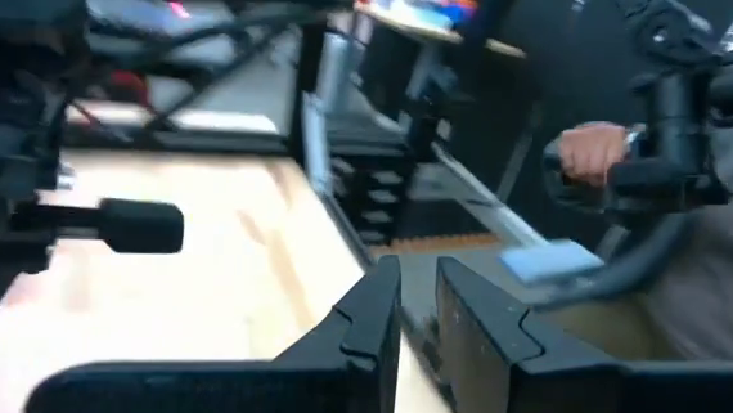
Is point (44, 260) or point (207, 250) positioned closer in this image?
point (44, 260)

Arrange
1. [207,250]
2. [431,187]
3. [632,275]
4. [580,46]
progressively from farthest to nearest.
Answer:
[431,187] > [580,46] > [632,275] > [207,250]

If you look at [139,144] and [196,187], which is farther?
[139,144]

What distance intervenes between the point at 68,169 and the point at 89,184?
0.045 m

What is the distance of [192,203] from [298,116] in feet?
0.715

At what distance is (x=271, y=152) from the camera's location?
2.152 ft

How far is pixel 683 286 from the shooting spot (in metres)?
0.585

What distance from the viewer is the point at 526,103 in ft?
8.000

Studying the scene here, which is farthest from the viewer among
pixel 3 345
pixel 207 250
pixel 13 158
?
pixel 207 250

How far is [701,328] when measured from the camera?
0.557 meters

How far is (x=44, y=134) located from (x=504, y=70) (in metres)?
2.690

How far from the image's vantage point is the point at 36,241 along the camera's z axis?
200 millimetres

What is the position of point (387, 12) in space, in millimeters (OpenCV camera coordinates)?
(110, -1004, 2132)

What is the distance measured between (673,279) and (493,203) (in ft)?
7.021

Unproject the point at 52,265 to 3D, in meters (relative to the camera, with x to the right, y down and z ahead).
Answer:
(-0.272, 0.051, 0.367)

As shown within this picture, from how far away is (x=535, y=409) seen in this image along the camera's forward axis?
53 mm

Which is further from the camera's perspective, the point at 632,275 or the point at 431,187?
the point at 431,187

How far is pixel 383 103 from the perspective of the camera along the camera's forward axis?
2967 millimetres

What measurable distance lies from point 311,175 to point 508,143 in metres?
2.246

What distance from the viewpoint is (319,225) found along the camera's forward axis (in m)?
0.521

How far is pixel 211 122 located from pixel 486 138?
2.338 meters

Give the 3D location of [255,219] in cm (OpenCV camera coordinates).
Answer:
(-13.2, 1.5, 50.1)

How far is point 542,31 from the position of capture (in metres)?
2.289
